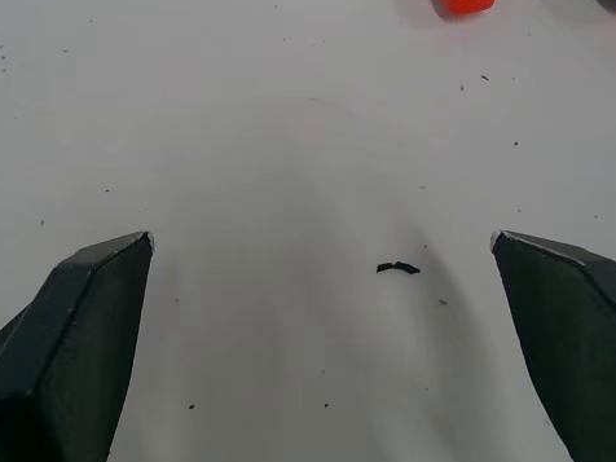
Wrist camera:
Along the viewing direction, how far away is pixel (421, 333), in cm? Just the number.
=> 13.2
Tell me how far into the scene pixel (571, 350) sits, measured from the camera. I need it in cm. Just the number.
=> 7.9
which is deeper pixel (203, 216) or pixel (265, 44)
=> pixel (265, 44)
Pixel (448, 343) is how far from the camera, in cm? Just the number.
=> 13.1
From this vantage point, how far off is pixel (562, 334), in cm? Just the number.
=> 8.1
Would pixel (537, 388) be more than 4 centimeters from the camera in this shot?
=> yes
